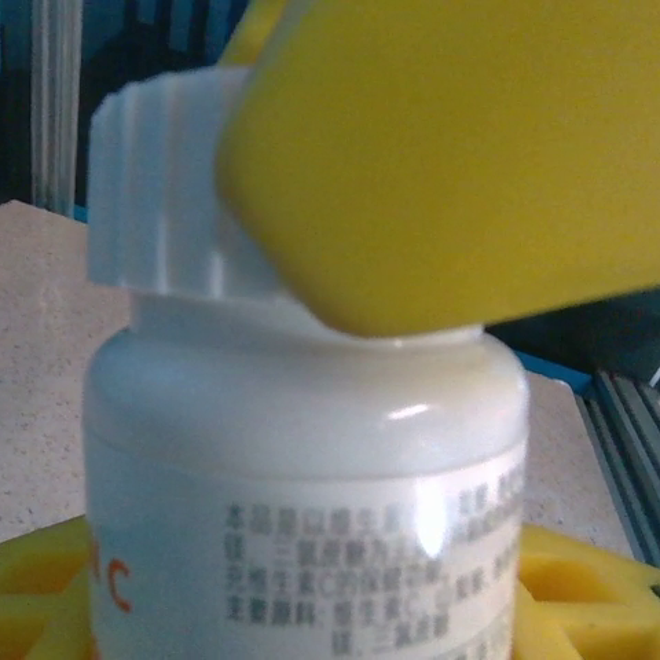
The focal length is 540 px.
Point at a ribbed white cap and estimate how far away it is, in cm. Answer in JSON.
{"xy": [165, 239], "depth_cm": 4.7}
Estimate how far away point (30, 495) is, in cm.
31.5
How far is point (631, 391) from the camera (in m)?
0.605
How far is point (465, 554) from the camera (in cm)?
4.9
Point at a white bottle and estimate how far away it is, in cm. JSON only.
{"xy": [305, 487], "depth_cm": 4.4}
